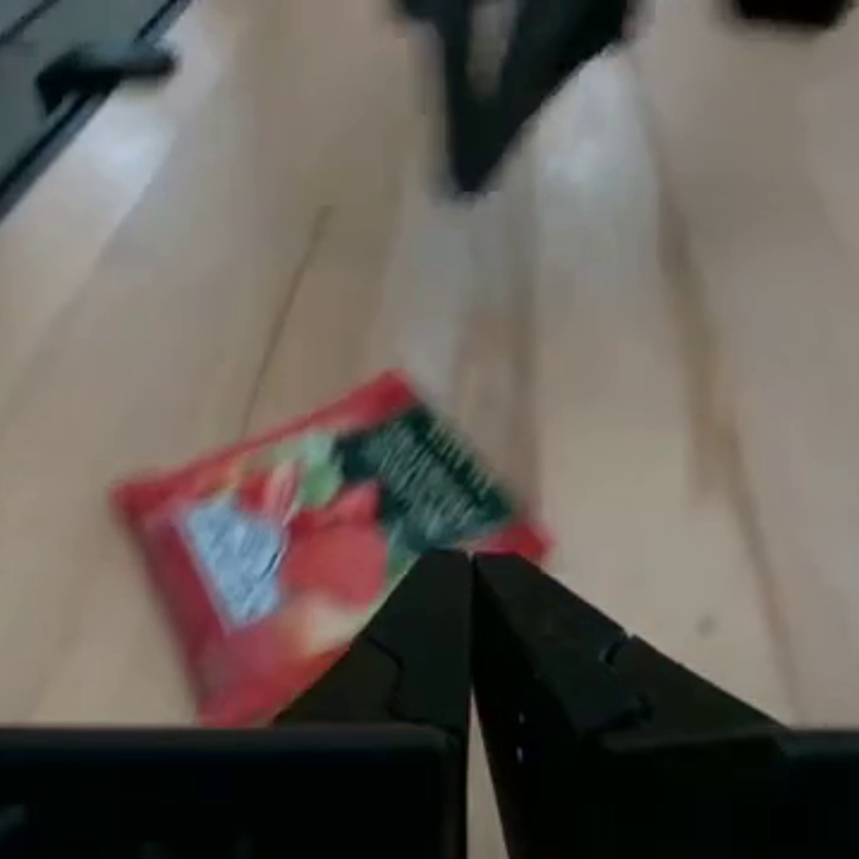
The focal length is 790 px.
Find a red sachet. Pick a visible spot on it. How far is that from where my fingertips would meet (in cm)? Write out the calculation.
Where the fingertips would meet: at (468, 571), depth ≈ 10.9 cm
Red sachet: at (283, 529), depth ≈ 16.9 cm
Ahead = object depth - fingertip depth = 16.9 - 10.9 = 6.0 cm
Right of the fingertips ≈ -3.4 cm
Down from the fingertips ≈ 0.1 cm
Straight-line distance = √(ahead² + right² + down²) = √(6.0² + (-3.4)² + 0.1²) = 6.9 cm
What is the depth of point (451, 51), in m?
0.197
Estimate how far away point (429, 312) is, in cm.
22.6
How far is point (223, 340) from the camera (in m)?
0.220
